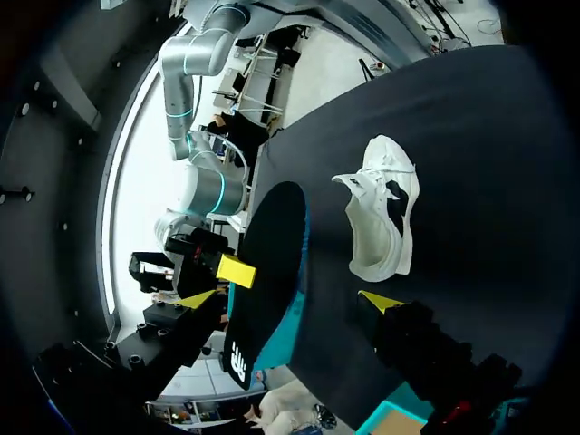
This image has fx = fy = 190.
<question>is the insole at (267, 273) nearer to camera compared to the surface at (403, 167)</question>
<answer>yep</answer>
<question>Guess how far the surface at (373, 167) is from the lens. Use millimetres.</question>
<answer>313 millimetres from the camera.</answer>
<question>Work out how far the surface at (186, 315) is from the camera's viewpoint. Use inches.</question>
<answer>It's roughly 2.5 inches from the lens.</answer>
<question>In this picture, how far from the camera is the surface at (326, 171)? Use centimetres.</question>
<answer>It's 54.9 centimetres away.</answer>
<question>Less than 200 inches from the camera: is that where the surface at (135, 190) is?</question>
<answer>yep</answer>
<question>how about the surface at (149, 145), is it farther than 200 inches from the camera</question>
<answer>nope</answer>
